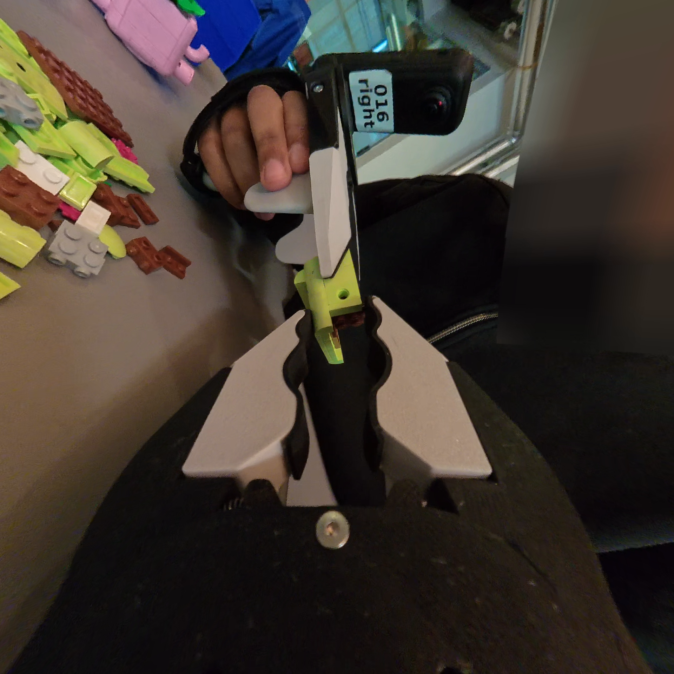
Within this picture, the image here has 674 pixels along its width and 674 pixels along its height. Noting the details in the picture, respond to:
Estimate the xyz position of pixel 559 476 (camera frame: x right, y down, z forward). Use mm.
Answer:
(158, 99, 200)

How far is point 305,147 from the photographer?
0.510 feet

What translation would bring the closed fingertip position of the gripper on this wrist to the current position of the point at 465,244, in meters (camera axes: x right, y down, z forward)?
(0.127, -0.077, 0.127)

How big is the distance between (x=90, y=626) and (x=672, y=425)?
304mm

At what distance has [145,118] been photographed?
20.9 centimetres

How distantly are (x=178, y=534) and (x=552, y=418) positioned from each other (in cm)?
25.2

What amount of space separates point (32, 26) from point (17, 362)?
19.4cm

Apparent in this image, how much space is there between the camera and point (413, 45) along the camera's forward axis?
141.46 inches

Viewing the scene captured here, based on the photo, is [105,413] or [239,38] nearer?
[105,413]

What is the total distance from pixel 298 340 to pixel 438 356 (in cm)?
5.1

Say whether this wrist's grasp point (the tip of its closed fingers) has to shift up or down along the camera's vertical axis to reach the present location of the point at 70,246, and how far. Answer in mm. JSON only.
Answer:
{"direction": "up", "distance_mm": 20}

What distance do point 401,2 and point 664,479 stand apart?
5575 millimetres

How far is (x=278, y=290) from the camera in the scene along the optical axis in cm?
29.8

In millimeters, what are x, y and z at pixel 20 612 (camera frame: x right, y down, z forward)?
(-74, 64, 66)

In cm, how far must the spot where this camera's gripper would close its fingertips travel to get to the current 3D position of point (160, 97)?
26.6

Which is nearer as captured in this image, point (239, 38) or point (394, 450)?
point (394, 450)

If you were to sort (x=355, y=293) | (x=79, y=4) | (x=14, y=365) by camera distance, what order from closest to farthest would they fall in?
(x=14, y=365), (x=355, y=293), (x=79, y=4)

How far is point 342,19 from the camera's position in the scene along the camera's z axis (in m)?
4.180

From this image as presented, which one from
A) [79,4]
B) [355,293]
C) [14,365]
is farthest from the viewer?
[79,4]

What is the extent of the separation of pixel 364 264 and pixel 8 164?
24.9 cm

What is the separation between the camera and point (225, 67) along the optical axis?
36.9cm

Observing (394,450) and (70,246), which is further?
(70,246)

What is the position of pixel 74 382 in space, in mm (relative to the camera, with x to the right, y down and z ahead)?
(-89, 15, 96)

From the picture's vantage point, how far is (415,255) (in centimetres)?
29.0

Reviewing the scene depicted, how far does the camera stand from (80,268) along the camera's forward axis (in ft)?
0.358

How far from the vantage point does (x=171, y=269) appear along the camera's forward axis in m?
0.159

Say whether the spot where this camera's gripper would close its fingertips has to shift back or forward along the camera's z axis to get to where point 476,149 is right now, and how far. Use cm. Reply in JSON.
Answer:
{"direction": "forward", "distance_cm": 281.5}
